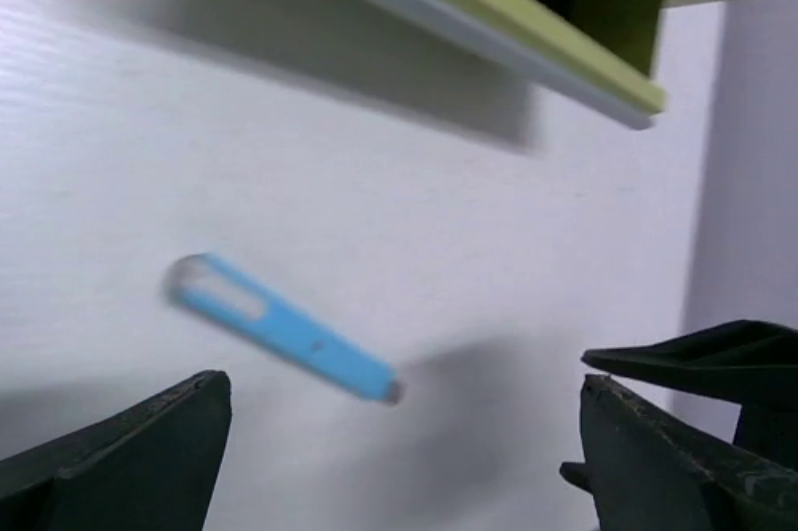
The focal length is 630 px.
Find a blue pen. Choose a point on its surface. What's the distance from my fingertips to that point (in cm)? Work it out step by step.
Where the fingertips would meet: at (401, 387), depth ≈ 14.9 cm
Blue pen: at (210, 287), depth ≈ 22.0 cm
Forward = object depth − fingertip depth = 22.0 − 14.9 = 7.1 cm
Right of the fingertips ≈ -7.0 cm
Down from the fingertips ≈ -2.7 cm
Distance = √(forward² + right² + down²) = √(7.1² + (-7.0)² + (-2.7)²) = 10.3 cm
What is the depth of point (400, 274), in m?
0.309
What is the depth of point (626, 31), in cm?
32.8
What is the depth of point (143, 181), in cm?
20.4
